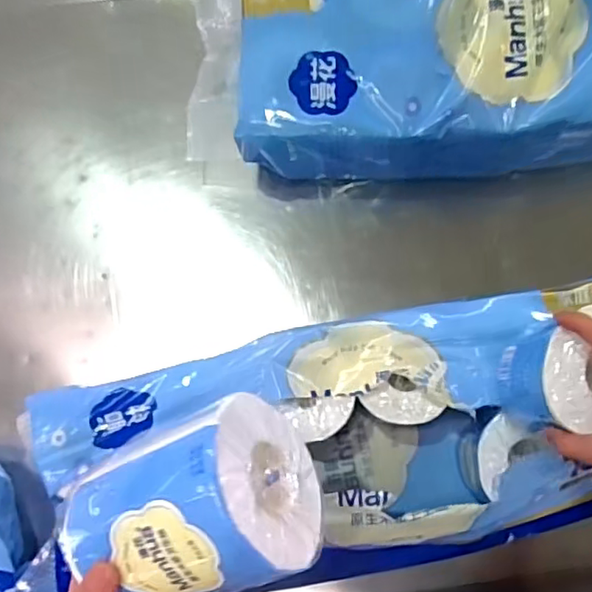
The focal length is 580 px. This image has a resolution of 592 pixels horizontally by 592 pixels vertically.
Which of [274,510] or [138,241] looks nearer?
[274,510]

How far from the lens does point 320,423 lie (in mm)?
526

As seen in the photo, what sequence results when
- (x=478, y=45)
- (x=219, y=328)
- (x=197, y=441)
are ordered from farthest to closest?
(x=219, y=328) > (x=478, y=45) > (x=197, y=441)

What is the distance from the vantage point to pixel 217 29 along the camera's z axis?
70.6cm

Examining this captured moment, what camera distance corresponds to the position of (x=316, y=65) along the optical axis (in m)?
0.595

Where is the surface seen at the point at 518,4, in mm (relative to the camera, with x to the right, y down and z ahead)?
(215, -271, 584)

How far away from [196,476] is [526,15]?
0.534 meters

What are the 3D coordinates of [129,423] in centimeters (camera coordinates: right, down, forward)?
(-15.0, 12.0, 53.7)

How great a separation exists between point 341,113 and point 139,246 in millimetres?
267

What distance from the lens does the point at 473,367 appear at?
525 mm

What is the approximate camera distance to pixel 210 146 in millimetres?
691

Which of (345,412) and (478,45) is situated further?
(478,45)

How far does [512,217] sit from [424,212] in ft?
0.344

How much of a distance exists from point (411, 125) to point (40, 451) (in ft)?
1.515

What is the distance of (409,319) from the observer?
54.3 centimetres

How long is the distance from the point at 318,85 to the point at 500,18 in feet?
0.608

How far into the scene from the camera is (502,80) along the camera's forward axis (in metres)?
0.573

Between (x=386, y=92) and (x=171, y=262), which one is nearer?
(x=386, y=92)

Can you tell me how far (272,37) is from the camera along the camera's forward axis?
607mm

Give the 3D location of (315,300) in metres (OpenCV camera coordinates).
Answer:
(0.025, 0.010, 0.668)

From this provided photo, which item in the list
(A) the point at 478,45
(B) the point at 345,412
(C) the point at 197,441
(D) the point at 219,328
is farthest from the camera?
(D) the point at 219,328

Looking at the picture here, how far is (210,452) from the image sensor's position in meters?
0.287

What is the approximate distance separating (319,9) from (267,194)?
0.190 m
